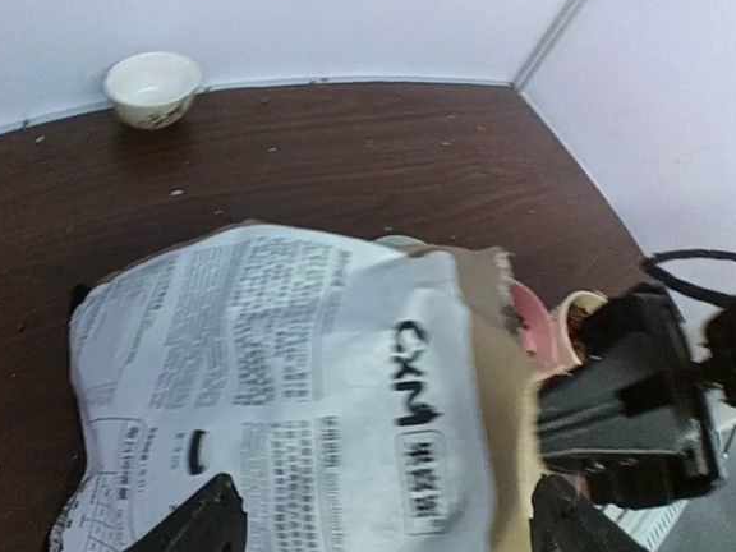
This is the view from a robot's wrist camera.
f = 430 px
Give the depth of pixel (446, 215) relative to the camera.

56.6 cm.

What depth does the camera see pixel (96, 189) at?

41.2 cm.

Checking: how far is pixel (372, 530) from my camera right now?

12.9 cm.

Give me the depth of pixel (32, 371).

30.0 cm.

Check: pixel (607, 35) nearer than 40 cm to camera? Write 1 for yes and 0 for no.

0

